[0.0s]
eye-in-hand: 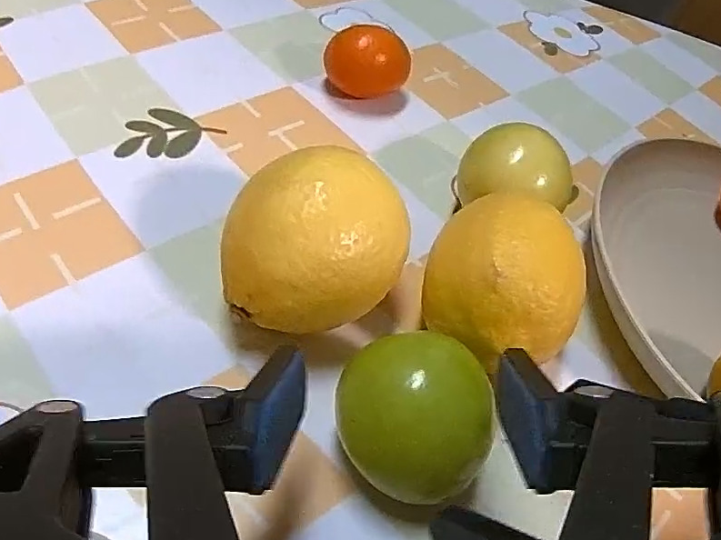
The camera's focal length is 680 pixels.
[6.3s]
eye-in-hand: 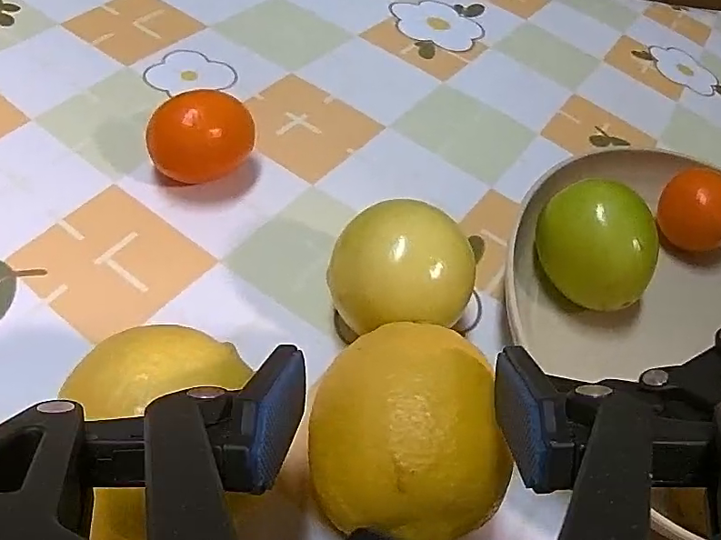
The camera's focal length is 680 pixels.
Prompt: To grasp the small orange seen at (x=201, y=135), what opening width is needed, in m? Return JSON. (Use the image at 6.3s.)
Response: {"estimate_m": 0.042}

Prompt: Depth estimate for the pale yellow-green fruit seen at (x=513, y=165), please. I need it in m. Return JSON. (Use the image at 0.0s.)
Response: {"estimate_m": 0.256}

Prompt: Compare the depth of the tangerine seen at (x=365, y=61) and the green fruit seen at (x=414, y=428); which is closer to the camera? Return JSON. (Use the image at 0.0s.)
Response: {"estimate": "green fruit"}

